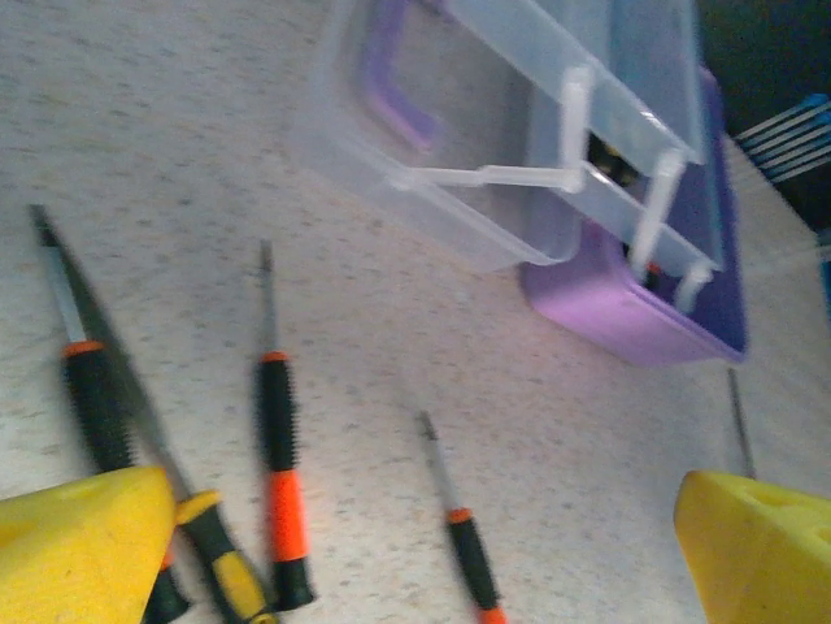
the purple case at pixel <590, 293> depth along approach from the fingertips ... 190 mm
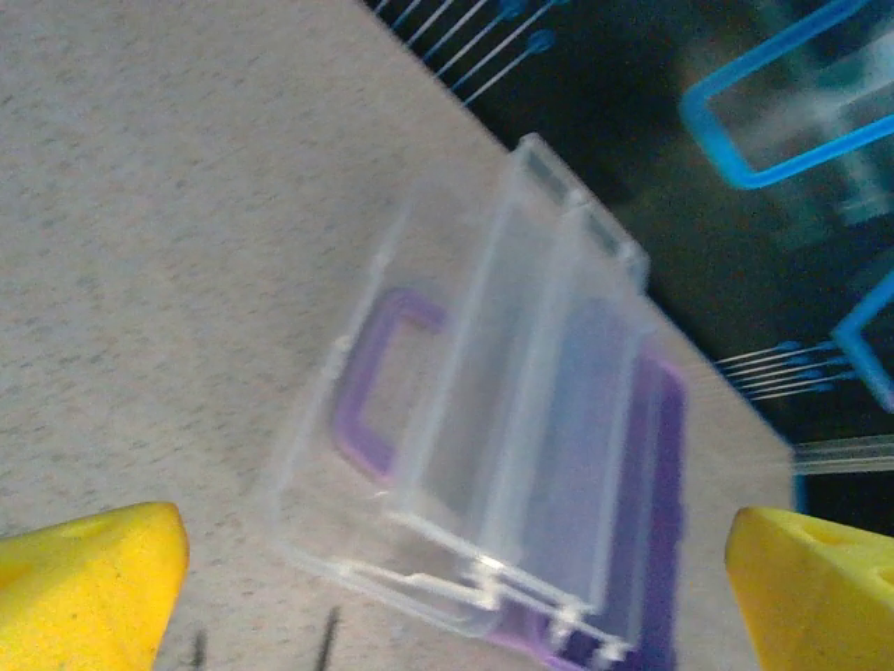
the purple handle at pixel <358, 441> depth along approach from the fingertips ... 205 mm
